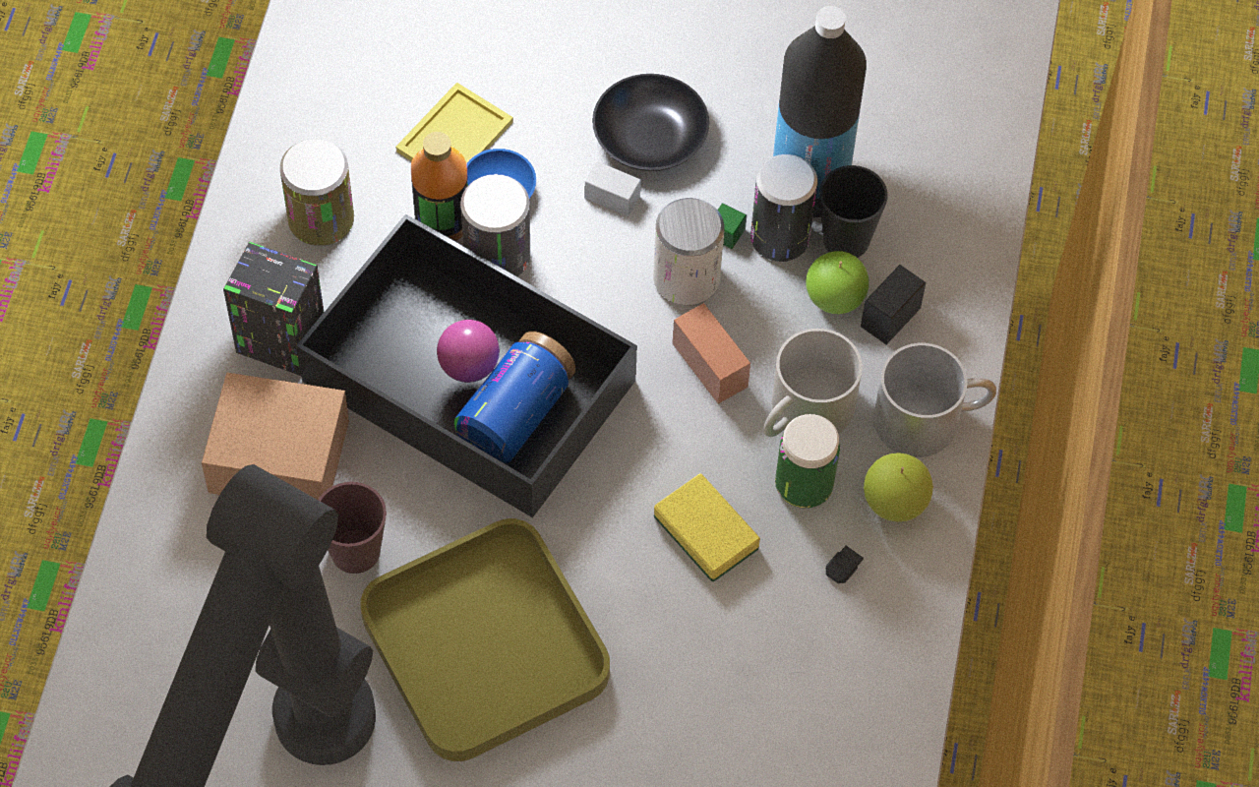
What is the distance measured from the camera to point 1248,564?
12.144 ft

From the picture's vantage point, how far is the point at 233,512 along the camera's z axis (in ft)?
7.929

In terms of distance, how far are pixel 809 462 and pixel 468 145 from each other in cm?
59.4

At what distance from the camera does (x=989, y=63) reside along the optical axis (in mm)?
3279

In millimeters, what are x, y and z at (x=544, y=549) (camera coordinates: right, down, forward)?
(-88, 161, 2929)

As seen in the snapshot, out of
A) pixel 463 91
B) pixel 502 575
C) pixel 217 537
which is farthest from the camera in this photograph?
pixel 463 91

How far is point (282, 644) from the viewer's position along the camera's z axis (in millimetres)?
2629

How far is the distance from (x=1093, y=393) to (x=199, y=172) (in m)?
1.565

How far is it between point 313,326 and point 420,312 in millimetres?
144

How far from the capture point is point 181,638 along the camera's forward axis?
9.520 feet

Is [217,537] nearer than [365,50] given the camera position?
Yes

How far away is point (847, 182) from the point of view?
3.111 meters

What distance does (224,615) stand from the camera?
94.79 inches

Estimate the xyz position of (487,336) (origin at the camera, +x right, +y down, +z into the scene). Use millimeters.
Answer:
(-150, -60, 2985)

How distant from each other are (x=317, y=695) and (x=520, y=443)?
15.97 inches

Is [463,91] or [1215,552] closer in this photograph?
[463,91]

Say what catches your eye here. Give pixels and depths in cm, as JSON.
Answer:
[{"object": "cup", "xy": [851, 209], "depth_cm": 314.7}, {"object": "box", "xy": [276, 433], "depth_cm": 294.5}]

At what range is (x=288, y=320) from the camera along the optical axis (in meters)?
2.957
